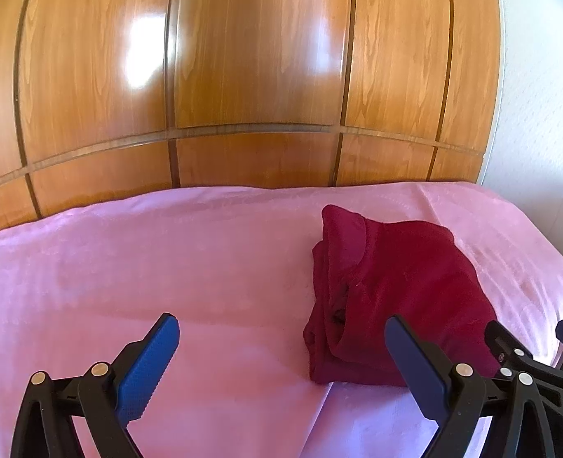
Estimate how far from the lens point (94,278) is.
approx. 0.280 m
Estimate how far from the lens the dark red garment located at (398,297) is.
approx. 0.205 m
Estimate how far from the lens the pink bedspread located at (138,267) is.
approx. 0.309 m
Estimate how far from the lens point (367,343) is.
approx. 0.156 m
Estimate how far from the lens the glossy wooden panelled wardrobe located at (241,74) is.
approx. 0.455 m
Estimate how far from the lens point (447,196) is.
approx. 0.594 m
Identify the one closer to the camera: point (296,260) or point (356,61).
point (296,260)
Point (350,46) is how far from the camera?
approx. 0.469 m
